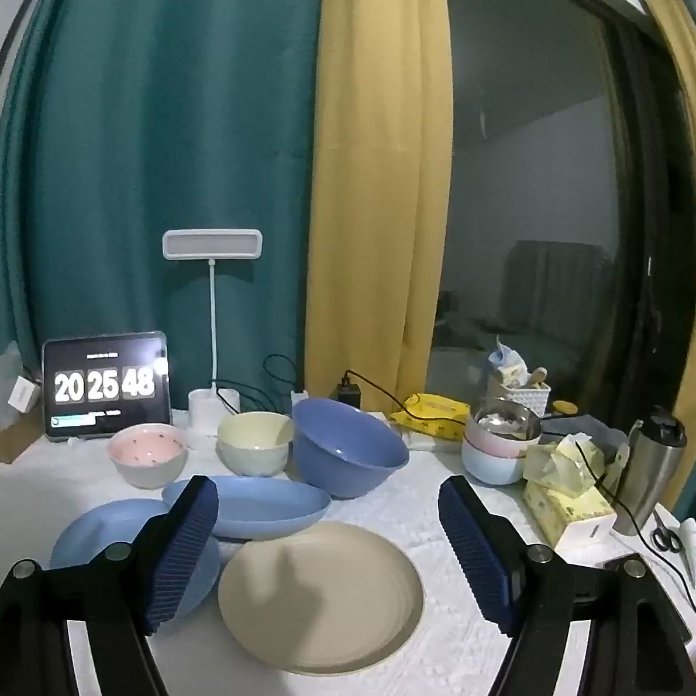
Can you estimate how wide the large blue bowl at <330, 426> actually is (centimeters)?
approx. 12.4 cm
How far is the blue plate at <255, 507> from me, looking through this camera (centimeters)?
approx. 44.4 cm
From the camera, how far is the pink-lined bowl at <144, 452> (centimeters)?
approx. 50.4 cm
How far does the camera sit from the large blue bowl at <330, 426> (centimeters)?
approx. 53.0 cm
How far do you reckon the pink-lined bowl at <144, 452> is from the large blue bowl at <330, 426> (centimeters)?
approx. 29.3 cm
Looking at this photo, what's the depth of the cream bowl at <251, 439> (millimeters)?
approx. 569 mm
